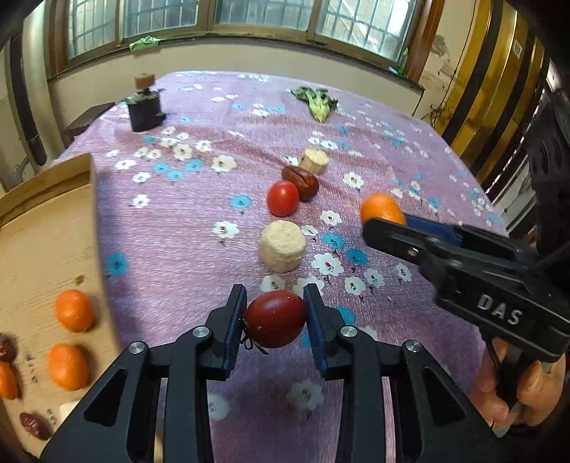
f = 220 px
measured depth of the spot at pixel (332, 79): 1005mm.
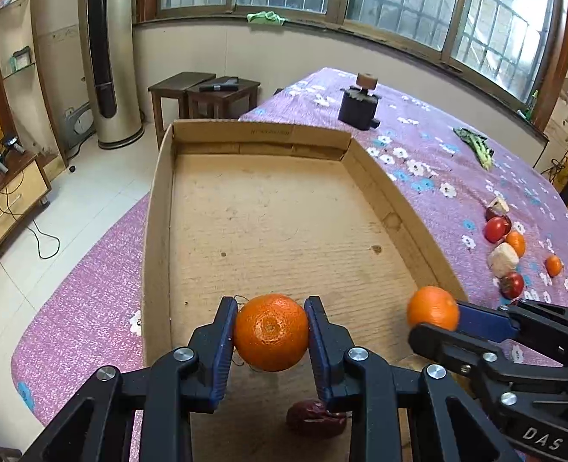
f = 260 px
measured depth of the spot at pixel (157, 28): 1241mm.
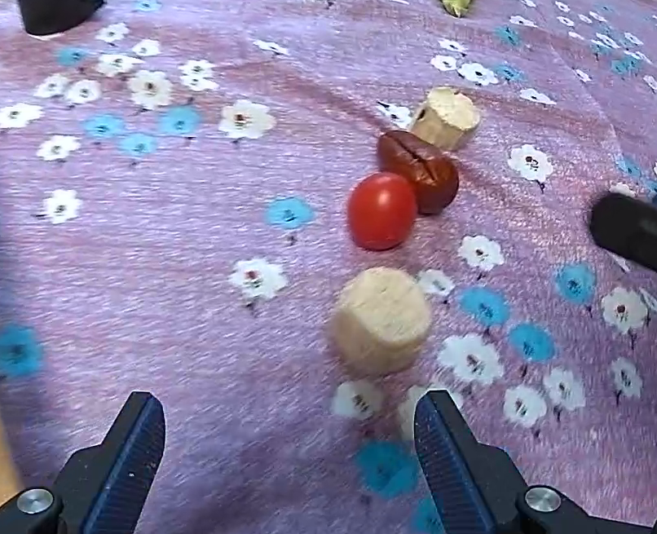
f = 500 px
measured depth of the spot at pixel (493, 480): 83mm.
